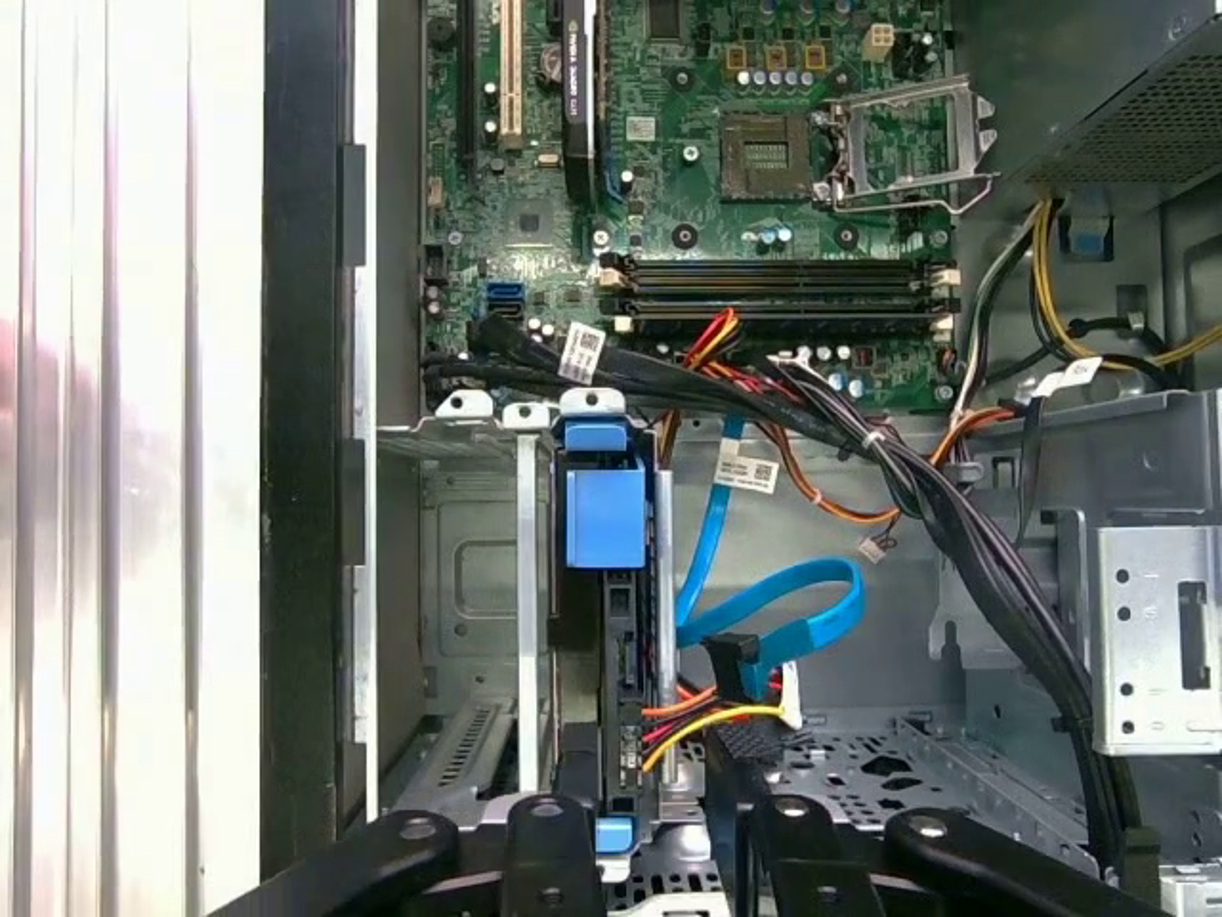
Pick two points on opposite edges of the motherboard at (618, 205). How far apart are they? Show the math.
True size: about 23.3 cm
Endpoints: (426, 205), (936, 205)
Apparent size = 936 - 426 = 510 px
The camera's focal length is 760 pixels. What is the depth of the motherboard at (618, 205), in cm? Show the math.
Depth = focal length * true size / apparent size = 760 * 23.3 / 510 = 34.7 cm
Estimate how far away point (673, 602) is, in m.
0.214
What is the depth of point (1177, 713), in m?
0.200
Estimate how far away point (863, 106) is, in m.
0.347
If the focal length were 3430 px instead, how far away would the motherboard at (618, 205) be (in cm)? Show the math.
Depth = focal length * true size / apparent size = 3430 * 23.3 / 510 = 156.7 cm
